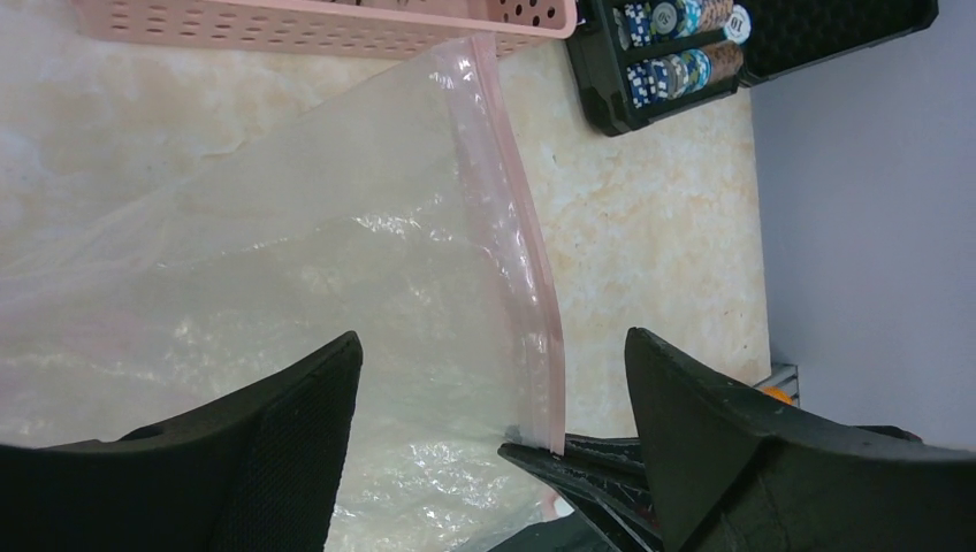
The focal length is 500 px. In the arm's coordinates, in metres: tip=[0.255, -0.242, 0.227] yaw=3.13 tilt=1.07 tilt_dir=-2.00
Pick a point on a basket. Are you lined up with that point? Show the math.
Basket: at (288, 25)
Going straight down, the gripper lands at: (298, 322)
Offset right in the image: about -0.026 m
Offset up in the image: about 0.162 m
Image right, in the arm's axes = (cos(yaw), sin(yaw)) = (cos(3.13), sin(3.13)) = (-1.000, 0.012)
Image up, in the arm's axes = (-sin(yaw), cos(yaw)) = (-0.012, -1.000)
Move = offset right * image right + offset up * image up = -0.026 * (-1.000, 0.012) + 0.162 * (-0.012, -1.000) = (0.024, -0.162) m
Goal = tip + move = (0.255, -0.242) + (0.024, -0.162) = (0.279, -0.404) m
Distance to move = sqrt(0.024^2 + (-0.162)^2) = 0.164 m
Lined up (within 0.02 m)? 0.164 >= 0.02, so no
